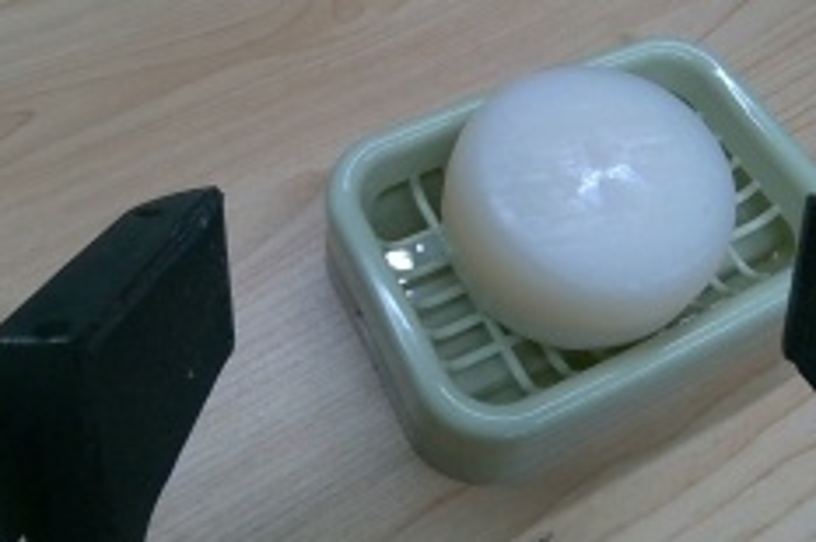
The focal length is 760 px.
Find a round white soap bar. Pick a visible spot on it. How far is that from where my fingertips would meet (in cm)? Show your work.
Where the fingertips would meet: at (499, 243), depth ≈ 11.4 cm
Round white soap bar: at (590, 204), depth ≈ 16.3 cm
Forward = object depth − fingertip depth = 16.3 − 11.4 = 4.9 cm
Right of the fingertips ≈ 2.4 cm
Down from the fingertips ≈ -0.5 cm
Total distance = √(forward² + right² + down²) = √(4.9² + 2.4² + (-0.5)²) = 5.5 cm
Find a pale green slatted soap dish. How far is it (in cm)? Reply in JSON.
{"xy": [516, 438], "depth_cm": 15.9}
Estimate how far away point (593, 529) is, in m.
0.179
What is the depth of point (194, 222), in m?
0.088
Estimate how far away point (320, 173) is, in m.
0.226
